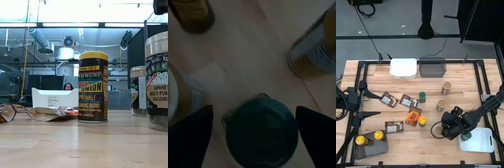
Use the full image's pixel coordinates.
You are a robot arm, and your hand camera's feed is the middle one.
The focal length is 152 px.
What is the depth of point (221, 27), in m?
0.207
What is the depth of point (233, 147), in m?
0.091
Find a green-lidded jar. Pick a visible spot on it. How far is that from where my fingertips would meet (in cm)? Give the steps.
Where the fingertips would meet: pixel (257, 110), depth ≈ 10.9 cm
Green-lidded jar: pixel (261, 131), depth ≈ 8.9 cm
Ahead = object depth − fingertip depth = 8.9 − 10.9 = -2.0 cm
Right of the fingertips ≈ 0.0 cm
Down from the fingertips ≈ 0.9 cm
Distance = √(ahead² + right² + down²) = √((-2.0)² + 0.0² + 0.9²) = 2.2 cm
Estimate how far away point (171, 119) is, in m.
0.084
